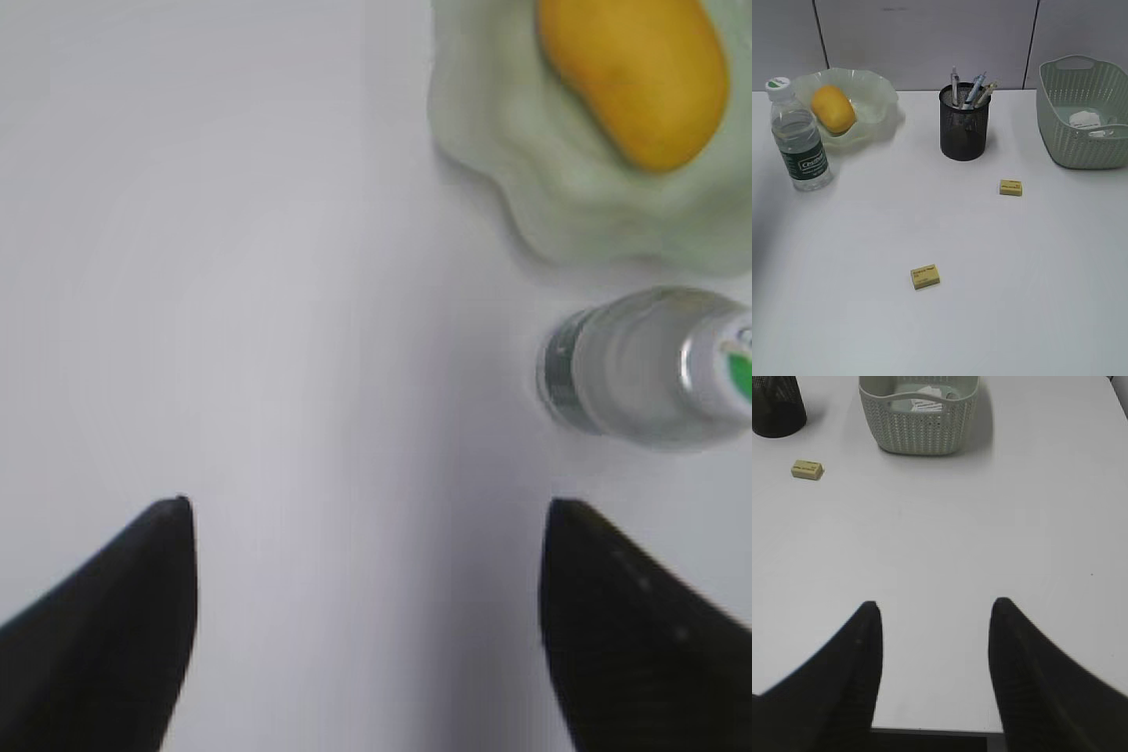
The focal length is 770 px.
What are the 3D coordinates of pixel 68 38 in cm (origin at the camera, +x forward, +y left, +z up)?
(37.8, 15.4, 16.8)

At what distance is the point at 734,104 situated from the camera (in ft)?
1.188

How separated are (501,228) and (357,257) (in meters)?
0.071

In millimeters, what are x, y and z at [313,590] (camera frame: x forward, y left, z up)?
(368, 30, -101)

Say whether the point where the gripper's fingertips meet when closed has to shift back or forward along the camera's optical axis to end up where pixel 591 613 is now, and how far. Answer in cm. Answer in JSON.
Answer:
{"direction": "back", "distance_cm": 2.1}

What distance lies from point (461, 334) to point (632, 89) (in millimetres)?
129

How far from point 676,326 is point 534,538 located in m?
0.171

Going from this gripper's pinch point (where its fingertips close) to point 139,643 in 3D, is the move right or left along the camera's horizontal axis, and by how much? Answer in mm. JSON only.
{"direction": "left", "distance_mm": 27}

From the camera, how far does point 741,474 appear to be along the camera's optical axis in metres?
0.367

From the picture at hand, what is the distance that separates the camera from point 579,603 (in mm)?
105

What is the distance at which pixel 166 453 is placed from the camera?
0.371 metres

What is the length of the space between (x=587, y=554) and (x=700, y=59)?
0.938 feet

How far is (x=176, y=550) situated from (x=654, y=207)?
1.037 feet

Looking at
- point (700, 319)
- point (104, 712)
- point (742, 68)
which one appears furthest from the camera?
point (742, 68)

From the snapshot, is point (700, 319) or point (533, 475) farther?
point (533, 475)

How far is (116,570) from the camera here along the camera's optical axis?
0.306ft

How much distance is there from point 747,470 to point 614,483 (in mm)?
61

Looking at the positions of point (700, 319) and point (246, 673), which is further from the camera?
point (246, 673)

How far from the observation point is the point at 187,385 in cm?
37.2

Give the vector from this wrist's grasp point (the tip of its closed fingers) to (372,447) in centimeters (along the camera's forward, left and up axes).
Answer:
(24.9, 0.0, -0.6)

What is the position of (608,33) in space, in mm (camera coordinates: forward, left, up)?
(321, -96, 142)

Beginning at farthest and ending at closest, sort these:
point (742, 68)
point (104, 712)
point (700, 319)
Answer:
point (742, 68), point (700, 319), point (104, 712)

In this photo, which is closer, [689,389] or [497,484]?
[689,389]

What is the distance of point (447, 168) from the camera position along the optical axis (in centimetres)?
37.3

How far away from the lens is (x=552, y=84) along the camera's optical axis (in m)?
0.368

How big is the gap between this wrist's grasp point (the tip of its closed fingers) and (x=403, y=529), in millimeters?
252

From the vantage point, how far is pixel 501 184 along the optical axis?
0.346m
